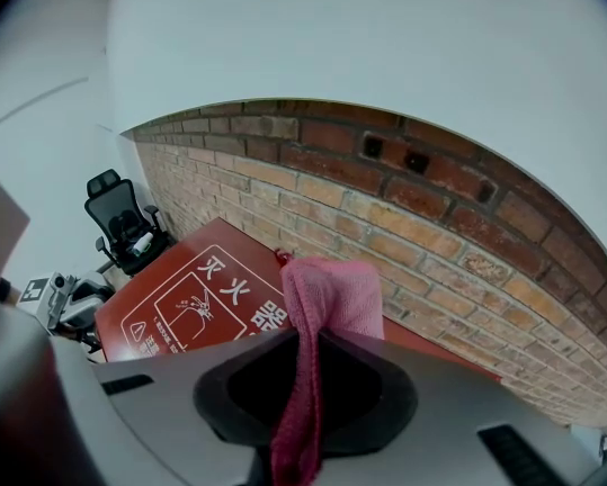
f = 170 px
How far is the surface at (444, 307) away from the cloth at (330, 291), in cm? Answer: 39.0 centimeters
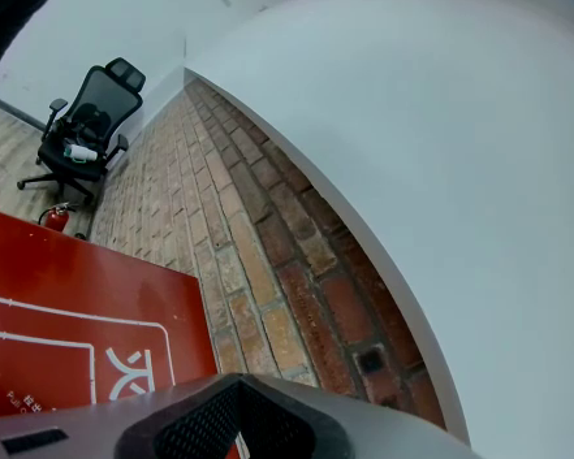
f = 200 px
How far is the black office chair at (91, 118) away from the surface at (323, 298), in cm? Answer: 199.7 centimeters
